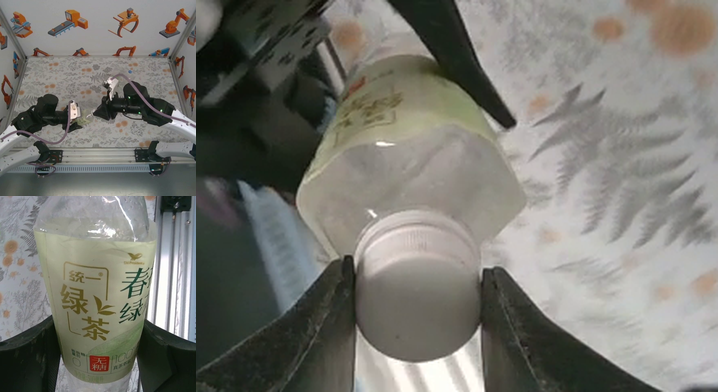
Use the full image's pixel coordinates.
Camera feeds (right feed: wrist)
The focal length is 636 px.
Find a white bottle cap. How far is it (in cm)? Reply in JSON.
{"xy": [417, 289], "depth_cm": 13.5}
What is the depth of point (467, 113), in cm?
19.0
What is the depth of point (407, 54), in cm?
25.9
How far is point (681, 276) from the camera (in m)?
0.435
